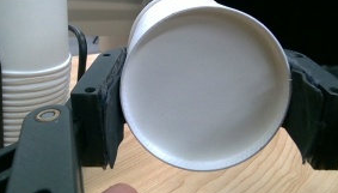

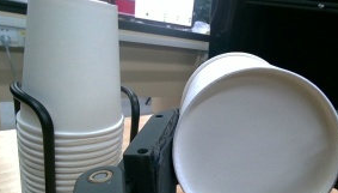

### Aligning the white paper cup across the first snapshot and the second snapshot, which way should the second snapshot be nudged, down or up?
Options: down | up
up

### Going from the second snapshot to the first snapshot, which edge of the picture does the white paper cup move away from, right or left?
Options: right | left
right

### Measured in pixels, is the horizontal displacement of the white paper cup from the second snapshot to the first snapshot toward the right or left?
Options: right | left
left

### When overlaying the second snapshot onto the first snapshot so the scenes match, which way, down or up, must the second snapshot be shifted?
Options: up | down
up

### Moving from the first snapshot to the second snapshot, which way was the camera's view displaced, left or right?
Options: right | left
left

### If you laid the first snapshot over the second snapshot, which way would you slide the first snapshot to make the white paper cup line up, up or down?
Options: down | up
down

